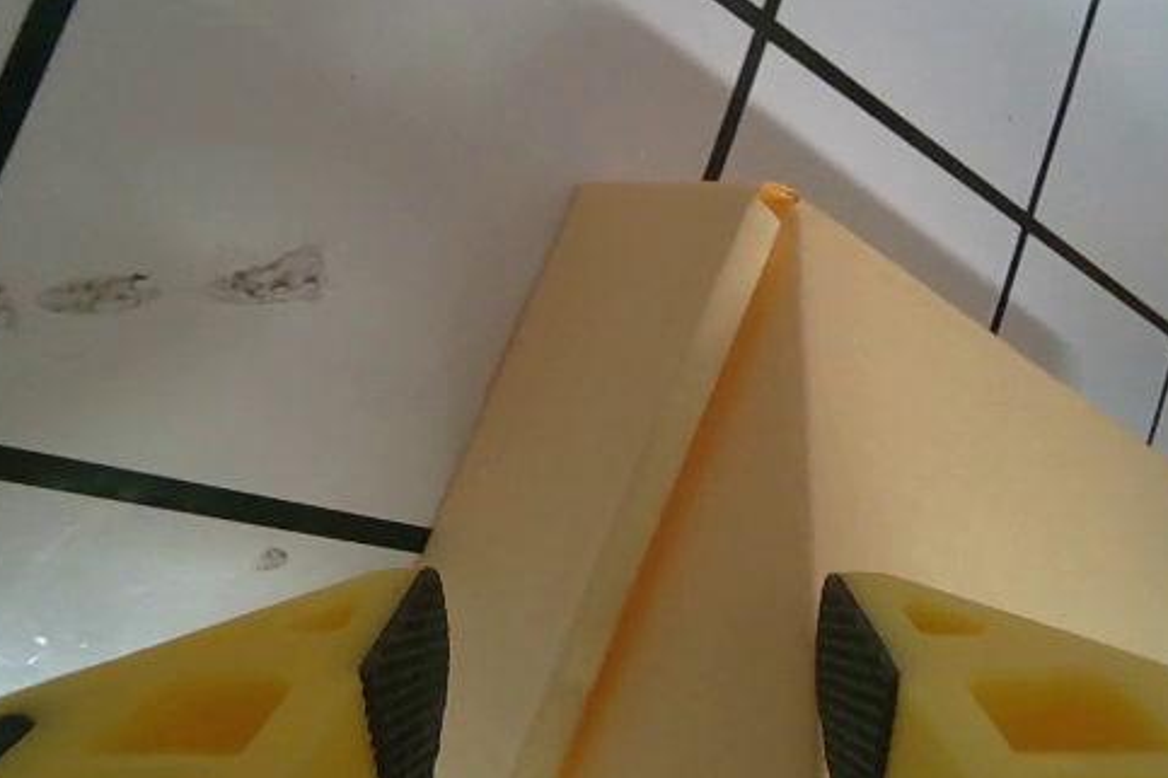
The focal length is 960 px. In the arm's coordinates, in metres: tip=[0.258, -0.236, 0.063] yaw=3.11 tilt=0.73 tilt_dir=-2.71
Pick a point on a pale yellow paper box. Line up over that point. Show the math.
Pale yellow paper box: pixel (736, 411)
Where the gripper would land: (384, 459)
Offset right in the picture ≈ 0.024 m
Offset up in the picture ≈ 0.014 m
Picture right, in the arm's axes = (cos(yaw), sin(yaw)) = (cos(3.11), sin(3.11)) = (-1.000, 0.032)
Picture up, in the arm's axes = (-sin(yaw), cos(yaw)) = (-0.032, -1.000)
Move = offset right · picture right + offset up · picture up = 0.024 · (-1.000, 0.032) + 0.014 · (-0.032, -1.000) = (-0.024, -0.013) m
Goal = tip + move = (0.258, -0.236) + (-0.024, -0.013) = (0.234, -0.249) m
Length of the move = √((-0.024)² + (-0.013)²) = 0.027 m
Lined up already (within 0.02 m)? 0.027 ≥ 0.02, so no
